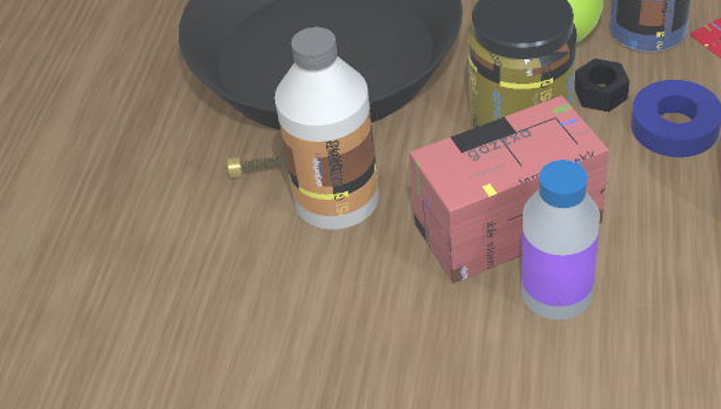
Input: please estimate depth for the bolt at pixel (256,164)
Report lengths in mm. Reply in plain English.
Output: That's 913 mm.
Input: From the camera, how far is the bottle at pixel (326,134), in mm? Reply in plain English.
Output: Maybe 801 mm.
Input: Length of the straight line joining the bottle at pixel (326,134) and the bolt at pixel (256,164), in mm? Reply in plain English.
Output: They're about 127 mm apart.
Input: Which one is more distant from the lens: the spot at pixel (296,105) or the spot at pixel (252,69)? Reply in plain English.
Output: It would be the spot at pixel (252,69).
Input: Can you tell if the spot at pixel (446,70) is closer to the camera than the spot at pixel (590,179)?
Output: nope
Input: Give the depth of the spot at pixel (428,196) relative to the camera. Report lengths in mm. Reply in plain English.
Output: Looks like 806 mm.
